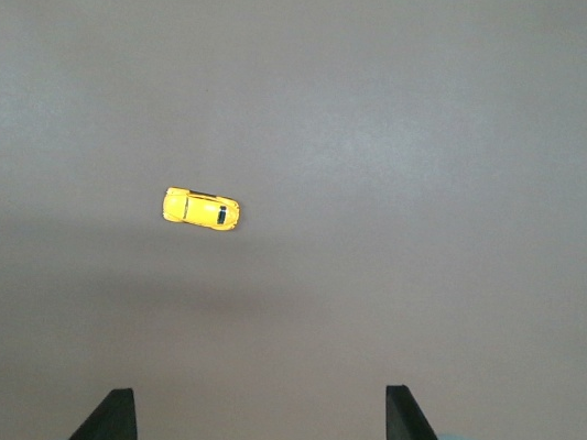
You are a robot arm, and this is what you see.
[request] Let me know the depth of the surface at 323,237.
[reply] 61.5 centimeters
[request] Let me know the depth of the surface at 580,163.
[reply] 60.4 centimeters
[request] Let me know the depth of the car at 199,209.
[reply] 57.5 centimeters
